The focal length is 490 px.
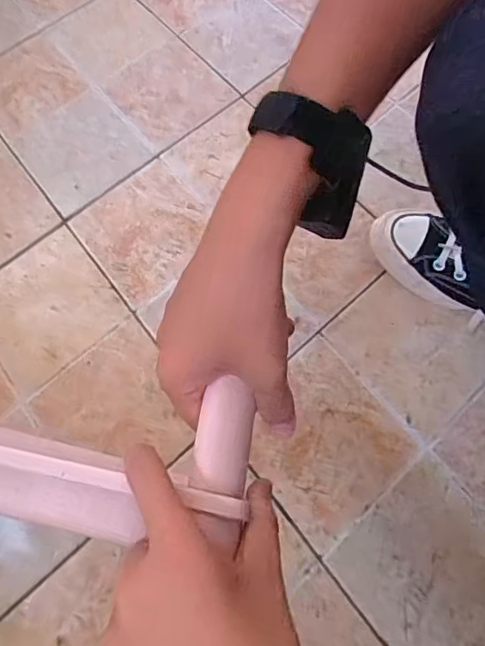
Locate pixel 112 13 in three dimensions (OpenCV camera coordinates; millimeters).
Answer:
(-197, -472, 642)

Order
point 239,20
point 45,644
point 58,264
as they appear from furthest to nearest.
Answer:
point 239,20, point 58,264, point 45,644

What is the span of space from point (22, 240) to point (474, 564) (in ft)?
1.881

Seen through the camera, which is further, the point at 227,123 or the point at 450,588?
the point at 227,123

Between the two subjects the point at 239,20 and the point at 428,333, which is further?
the point at 239,20

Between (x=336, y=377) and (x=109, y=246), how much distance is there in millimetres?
299

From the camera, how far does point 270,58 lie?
0.641 m

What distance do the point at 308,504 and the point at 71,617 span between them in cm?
23.8

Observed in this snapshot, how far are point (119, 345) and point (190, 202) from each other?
7.60 inches

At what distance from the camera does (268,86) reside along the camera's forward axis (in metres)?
0.641

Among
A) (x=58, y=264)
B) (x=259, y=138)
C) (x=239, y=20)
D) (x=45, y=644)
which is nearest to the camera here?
(x=259, y=138)

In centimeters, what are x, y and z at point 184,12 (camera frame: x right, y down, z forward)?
(-8.6, -47.5, 65.3)

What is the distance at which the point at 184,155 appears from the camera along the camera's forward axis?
61.5 centimetres

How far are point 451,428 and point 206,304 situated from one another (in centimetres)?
40.7

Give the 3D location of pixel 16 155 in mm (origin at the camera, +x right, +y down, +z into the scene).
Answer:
(-305, -228, 603)

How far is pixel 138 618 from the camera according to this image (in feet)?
0.740

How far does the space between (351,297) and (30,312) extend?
0.372m

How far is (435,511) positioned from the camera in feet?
1.828

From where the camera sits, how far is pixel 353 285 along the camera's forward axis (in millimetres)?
592

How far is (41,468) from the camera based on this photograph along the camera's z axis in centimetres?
26.6

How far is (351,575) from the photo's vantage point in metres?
0.544

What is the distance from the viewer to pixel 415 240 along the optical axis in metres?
0.559
